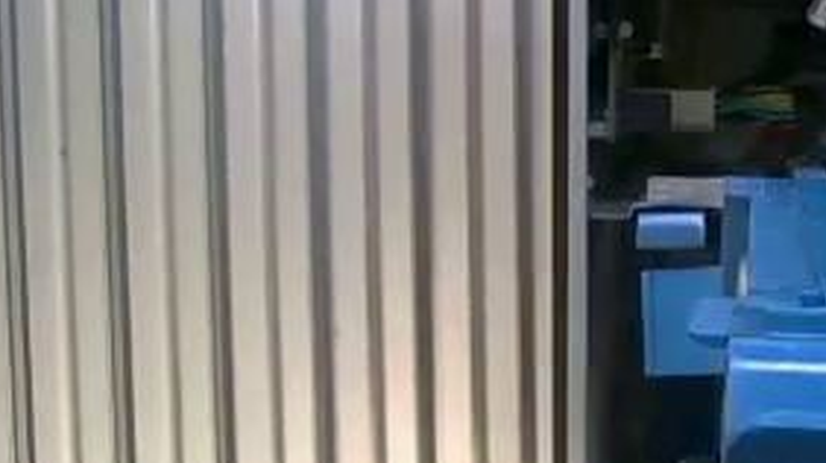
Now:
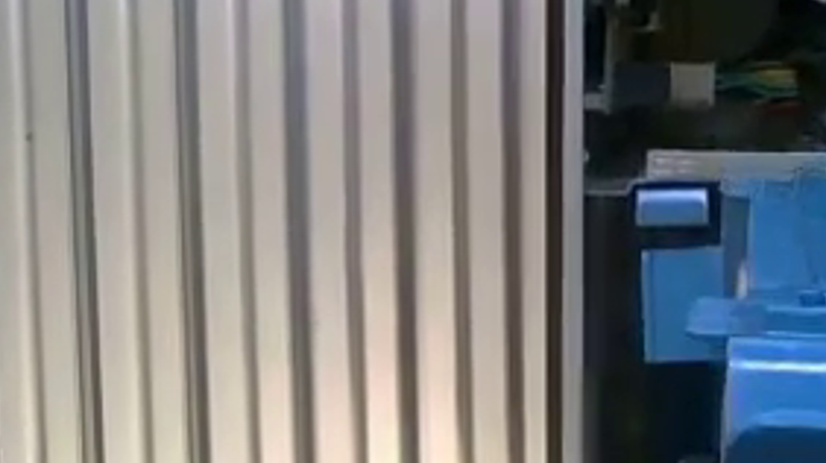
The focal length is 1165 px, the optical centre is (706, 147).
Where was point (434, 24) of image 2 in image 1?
[450, 45]
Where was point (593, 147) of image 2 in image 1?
[597, 173]
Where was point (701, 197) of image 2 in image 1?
[698, 221]
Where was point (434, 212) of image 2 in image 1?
[450, 224]
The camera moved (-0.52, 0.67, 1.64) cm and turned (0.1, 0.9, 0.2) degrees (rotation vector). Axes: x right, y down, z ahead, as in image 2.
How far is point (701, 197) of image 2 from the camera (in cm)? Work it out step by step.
Match in image 1: (698, 221)
Lens distortion: small
Corrected for the turn = (698, 221) rotated by (-0.1, -0.9, -0.2) degrees = (680, 223)
Parallax in y = 223 − 197 = 26 px
Pixels from centre = 223 − 147 = 76 px
Depth = (focal length × move down − pixels from centre × move ahead) / parallax = (1165 × 0.67 − 76 × 1.64) / 26 = (780.55 − 124.64) / 26 = 655.91 / 26 = 25.2 cm
